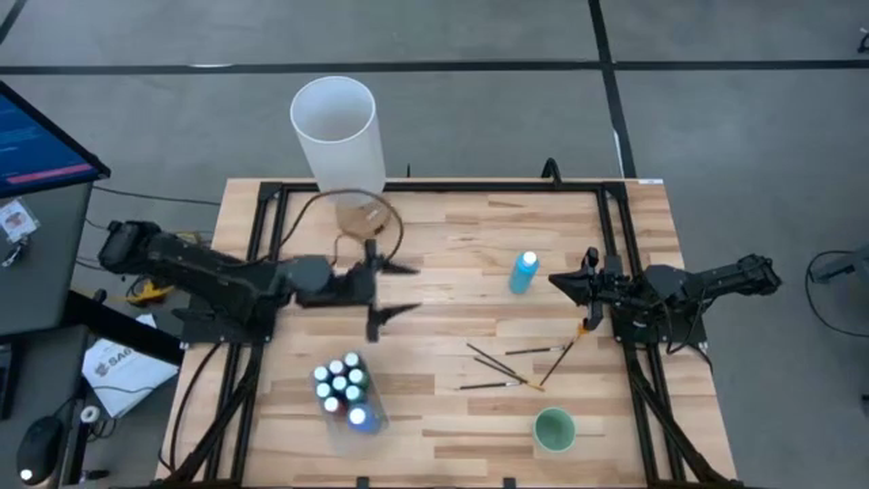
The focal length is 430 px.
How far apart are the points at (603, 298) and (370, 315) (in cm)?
45.1
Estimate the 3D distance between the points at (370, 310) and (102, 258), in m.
0.441
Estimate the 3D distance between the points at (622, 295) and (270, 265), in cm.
65.2
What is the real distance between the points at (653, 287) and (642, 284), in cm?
3.0
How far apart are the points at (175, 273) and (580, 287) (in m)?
0.757
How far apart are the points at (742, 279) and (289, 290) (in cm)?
86.7
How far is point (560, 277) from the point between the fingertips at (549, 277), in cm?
2.1
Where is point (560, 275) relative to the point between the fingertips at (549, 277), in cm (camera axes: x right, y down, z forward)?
2.1, -0.6, -0.4
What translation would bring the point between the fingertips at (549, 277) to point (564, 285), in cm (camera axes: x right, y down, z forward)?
2.7, 1.5, -1.1
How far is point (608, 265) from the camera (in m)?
0.808
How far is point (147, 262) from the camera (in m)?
0.690
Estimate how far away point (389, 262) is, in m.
0.776
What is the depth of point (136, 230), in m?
0.714
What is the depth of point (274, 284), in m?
0.733
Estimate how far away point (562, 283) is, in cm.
86.1
